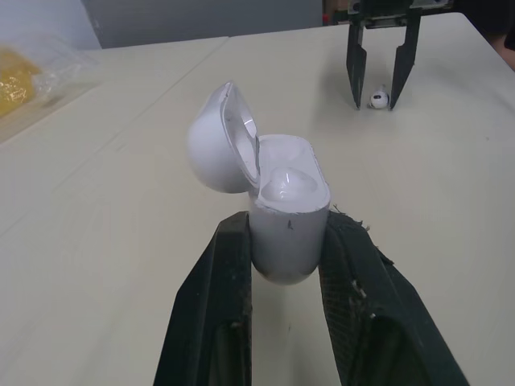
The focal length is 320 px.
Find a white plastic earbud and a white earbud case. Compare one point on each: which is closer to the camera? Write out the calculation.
White plastic earbud: at (380, 100), depth ≈ 28.9 cm
White earbud case: at (274, 168), depth ≈ 8.6 cm
Depths: 8.6 < 28.9
Closer to the camera: white earbud case
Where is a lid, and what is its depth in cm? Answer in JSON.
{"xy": [222, 136], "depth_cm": 7.4}
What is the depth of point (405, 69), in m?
0.271
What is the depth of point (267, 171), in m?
0.084
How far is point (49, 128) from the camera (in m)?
0.401
